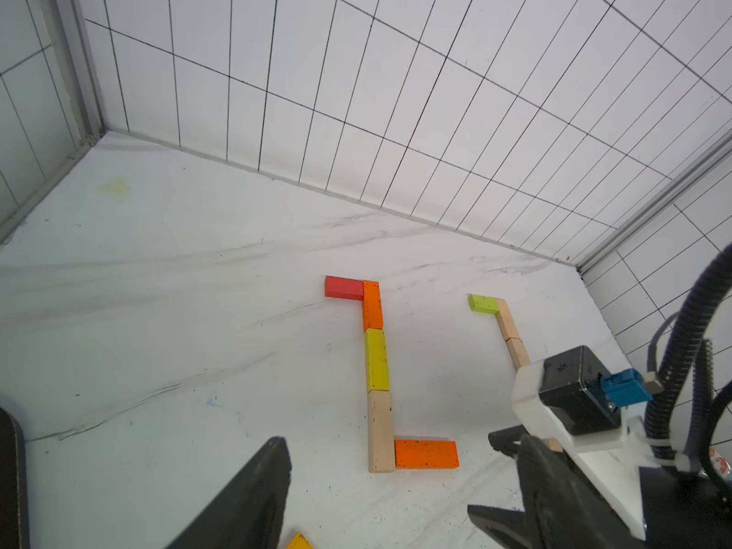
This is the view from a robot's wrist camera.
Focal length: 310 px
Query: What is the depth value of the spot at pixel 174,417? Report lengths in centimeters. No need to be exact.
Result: 34 cm
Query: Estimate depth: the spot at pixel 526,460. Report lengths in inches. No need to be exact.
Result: 3 in
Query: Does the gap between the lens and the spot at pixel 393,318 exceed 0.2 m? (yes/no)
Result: yes
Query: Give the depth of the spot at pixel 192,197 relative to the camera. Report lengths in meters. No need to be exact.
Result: 0.51 m
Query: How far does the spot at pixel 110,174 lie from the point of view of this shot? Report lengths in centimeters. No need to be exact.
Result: 49 cm
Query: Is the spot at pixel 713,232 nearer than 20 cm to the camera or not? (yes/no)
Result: no
